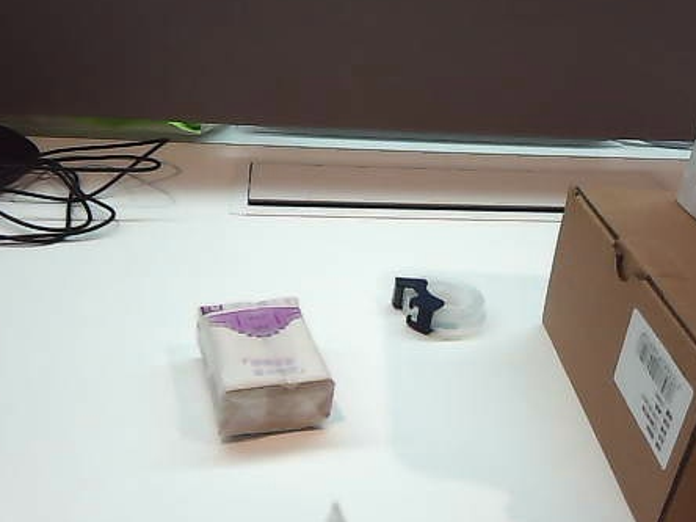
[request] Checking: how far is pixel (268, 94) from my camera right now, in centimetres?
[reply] 67.0 centimetres
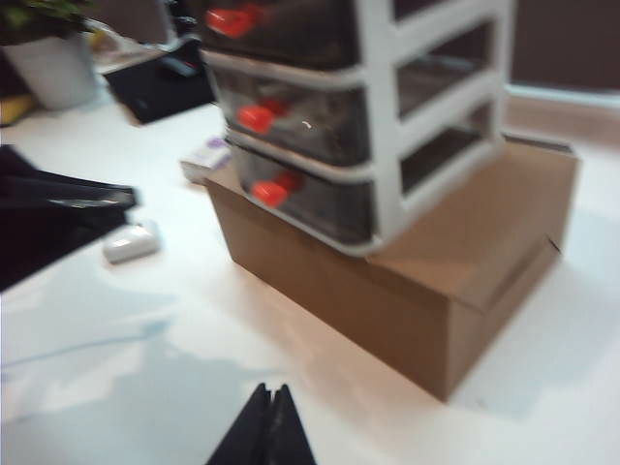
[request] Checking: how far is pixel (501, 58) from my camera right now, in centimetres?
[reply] 28.9 centimetres
